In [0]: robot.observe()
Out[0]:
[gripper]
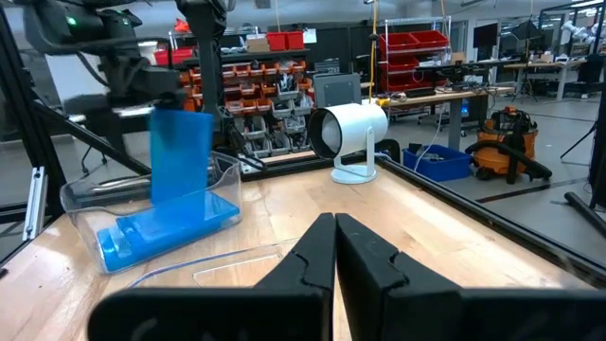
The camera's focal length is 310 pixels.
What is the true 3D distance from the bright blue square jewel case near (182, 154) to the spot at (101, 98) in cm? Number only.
13.4

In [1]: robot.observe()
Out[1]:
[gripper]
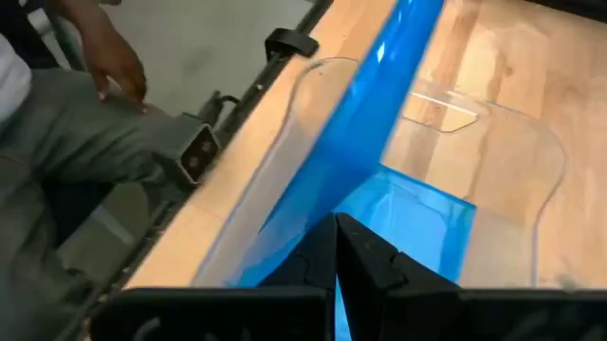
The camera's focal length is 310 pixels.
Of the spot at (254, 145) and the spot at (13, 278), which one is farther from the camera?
spot at (13, 278)

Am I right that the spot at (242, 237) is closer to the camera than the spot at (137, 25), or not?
yes

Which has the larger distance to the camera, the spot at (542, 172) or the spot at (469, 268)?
spot at (542, 172)

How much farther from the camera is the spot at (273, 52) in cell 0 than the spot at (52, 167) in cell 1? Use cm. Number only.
155.1

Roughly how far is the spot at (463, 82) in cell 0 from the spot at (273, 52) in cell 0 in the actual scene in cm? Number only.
219.5

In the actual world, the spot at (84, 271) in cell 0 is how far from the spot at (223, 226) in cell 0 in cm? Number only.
20.4

